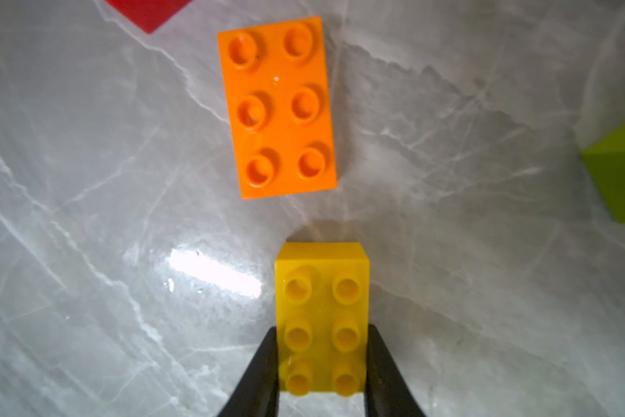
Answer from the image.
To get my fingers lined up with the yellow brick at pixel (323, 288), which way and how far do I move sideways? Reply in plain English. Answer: The left/right displacement of the yellow brick at pixel (323, 288) relative to the tool tip is 3mm to the right.
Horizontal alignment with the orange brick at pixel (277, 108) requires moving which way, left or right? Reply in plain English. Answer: The side of the gripper that the orange brick at pixel (277, 108) is on is the left.
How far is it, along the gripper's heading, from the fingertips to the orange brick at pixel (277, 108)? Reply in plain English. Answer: The approach-axis offset between the TCP and the orange brick at pixel (277, 108) is 15mm.
